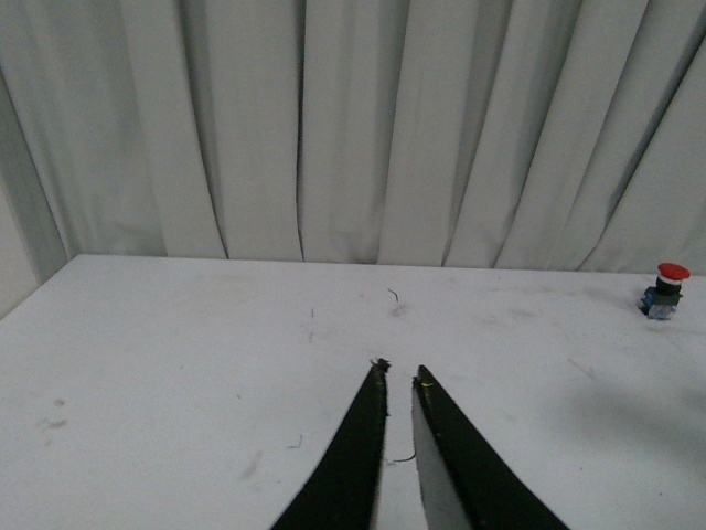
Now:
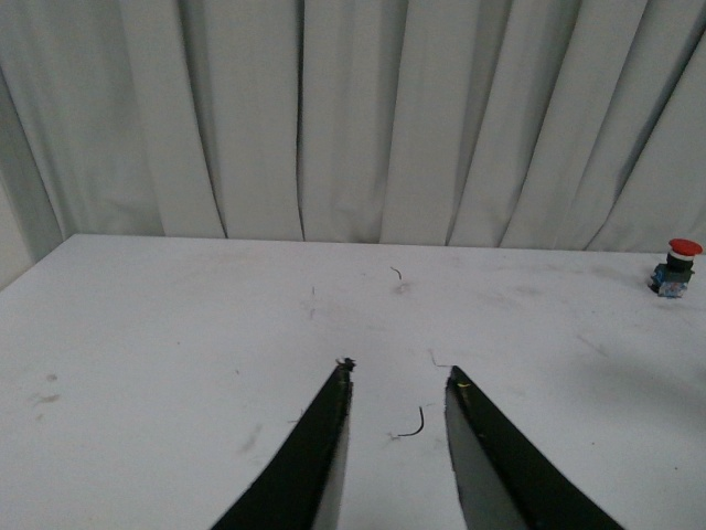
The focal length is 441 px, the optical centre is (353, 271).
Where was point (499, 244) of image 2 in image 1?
[494, 265]
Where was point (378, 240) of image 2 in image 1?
[376, 260]
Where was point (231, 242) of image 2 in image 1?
[231, 263]
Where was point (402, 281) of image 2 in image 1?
[398, 303]
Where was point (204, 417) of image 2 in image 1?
[207, 443]
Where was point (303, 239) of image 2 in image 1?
[303, 259]
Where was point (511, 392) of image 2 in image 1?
[503, 417]
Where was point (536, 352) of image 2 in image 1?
[528, 376]
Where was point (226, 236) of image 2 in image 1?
[227, 257]
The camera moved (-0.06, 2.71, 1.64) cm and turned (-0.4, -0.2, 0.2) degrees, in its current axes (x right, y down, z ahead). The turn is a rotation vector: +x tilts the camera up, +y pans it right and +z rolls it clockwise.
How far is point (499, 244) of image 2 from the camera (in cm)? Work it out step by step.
Same point in image 1: (494, 265)
Lens distortion: small
With the camera's turn undone = (494, 265) rotated by (0.4, 0.2, -0.2) degrees = (496, 261)
Shift in y = 261 - 244 = 17 px
Pixels from centre = 261 - 271 = -10 px
Depth = (focal length * move down - pixels from centre * move ahead) / shift = (441 * 2.71 - (-10) * 1.64) / 17 = (1195.11 - (-16.4)) / 17 = 1211.51 / 17 = 71.3 cm
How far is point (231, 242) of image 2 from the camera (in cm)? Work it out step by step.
Same point in image 1: (231, 263)
Lens distortion: small
With the camera's turn undone = (231, 263) rotated by (0.4, 0.2, -0.2) degrees = (233, 260)
Shift in y = 260 - 242 = 18 px
Pixels from centre = 260 - 271 = -11 px
Depth = (focal length * move down - pixels from centre * move ahead) / shift = (441 * 2.71 - (-11) * 1.64) / 18 = (1195.11 - (-18.04)) / 18 = 1213.15 / 18 = 67.4 cm
